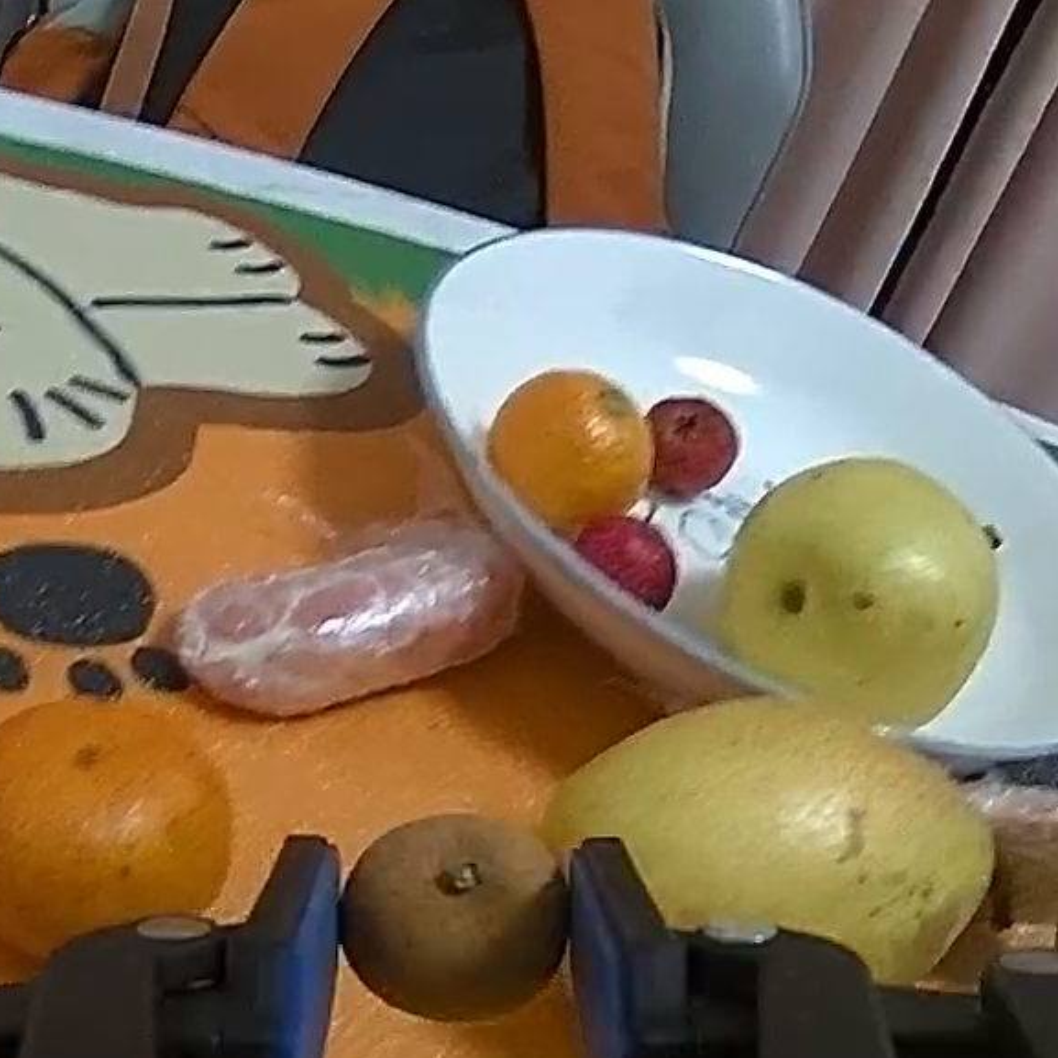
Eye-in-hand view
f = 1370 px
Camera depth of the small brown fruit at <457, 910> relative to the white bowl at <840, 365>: closer.
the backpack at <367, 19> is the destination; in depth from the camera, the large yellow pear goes farther
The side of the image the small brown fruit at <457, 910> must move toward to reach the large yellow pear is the right.
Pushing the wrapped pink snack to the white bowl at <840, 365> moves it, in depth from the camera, farther
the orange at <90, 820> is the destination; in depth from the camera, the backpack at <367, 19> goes closer
